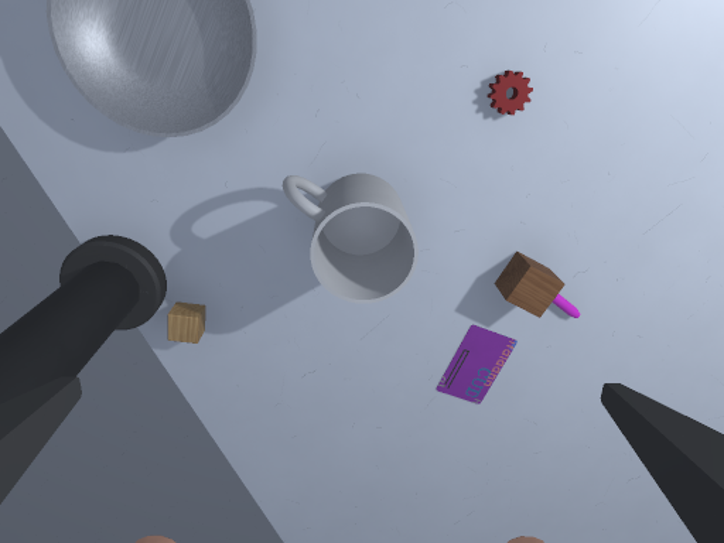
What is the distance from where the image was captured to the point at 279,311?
48.6cm

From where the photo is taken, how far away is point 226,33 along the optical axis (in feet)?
1.253

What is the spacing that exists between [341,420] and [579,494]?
30.8cm

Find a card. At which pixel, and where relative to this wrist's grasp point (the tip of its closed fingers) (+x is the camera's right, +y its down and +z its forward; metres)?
[475,364], offset (0.123, 0.074, 0.419)

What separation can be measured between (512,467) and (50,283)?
1375mm

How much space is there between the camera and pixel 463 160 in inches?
17.10

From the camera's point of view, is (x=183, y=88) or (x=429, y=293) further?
(x=429, y=293)

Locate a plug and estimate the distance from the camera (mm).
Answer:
(566, 306), 482 mm

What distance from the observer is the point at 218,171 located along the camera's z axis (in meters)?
0.431

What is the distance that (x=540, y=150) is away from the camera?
17.06 inches

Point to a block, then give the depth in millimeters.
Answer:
[185, 323], 456 millimeters

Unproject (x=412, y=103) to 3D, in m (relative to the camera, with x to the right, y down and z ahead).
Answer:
(0.042, -0.141, 0.415)

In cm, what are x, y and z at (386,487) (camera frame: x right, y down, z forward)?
(2.9, 25.4, 58.0)

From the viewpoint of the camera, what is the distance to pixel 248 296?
478mm

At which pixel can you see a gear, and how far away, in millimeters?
(516,96), 403 millimeters

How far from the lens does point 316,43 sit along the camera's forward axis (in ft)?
1.293

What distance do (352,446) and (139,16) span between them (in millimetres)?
459

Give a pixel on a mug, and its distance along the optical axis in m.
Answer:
(358, 238), 0.455 m

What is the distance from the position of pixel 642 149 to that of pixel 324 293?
31.6 cm

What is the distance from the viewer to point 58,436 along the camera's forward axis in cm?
162.5

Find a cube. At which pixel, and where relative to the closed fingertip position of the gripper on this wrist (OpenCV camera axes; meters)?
(529, 284), offset (0.153, -0.011, 0.343)

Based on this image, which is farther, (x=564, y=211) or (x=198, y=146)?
(x=564, y=211)
